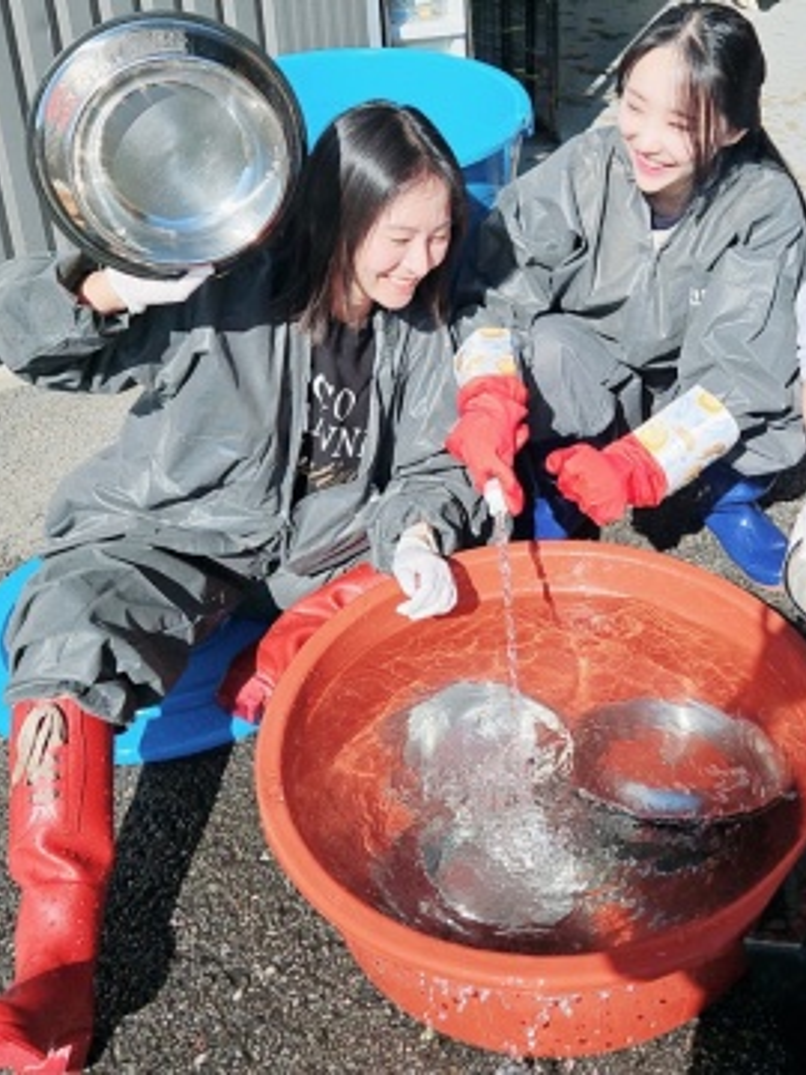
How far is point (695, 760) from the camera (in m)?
2.168
